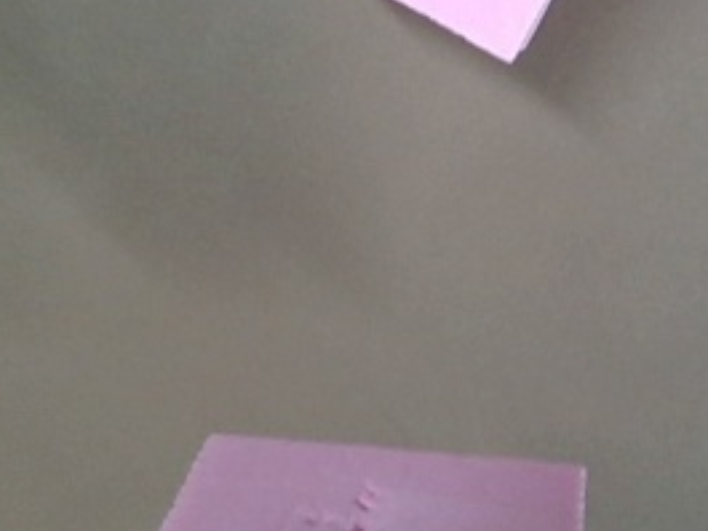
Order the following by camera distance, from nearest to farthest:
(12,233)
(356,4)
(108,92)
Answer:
(356,4), (108,92), (12,233)

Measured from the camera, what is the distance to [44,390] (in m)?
0.36

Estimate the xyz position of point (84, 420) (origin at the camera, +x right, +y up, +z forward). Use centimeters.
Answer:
(-9.3, -5.4, 36.1)

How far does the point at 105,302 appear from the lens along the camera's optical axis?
0.35 m

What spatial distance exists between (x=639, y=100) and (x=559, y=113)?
0.075 feet

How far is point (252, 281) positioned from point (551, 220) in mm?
96

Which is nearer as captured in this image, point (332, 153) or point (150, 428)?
point (332, 153)

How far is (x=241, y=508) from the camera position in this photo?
0.16 m

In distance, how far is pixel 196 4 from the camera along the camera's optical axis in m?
0.31

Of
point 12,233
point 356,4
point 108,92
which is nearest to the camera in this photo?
point 356,4

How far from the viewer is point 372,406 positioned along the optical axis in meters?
0.34

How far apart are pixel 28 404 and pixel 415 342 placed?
140mm

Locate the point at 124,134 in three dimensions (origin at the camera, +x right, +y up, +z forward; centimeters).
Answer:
(-7.0, 4.0, 32.8)

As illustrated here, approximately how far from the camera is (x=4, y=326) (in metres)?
0.36

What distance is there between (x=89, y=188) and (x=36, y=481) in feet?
0.37

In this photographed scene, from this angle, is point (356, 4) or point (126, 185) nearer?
point (356, 4)

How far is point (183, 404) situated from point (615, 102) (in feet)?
0.56

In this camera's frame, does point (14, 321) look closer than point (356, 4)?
No

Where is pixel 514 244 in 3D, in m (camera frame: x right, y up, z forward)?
(0.048, 0.006, 0.311)

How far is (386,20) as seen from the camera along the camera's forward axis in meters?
0.30

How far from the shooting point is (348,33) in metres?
0.30

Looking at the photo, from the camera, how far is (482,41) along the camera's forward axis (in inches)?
9.36

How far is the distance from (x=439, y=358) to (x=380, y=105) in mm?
81
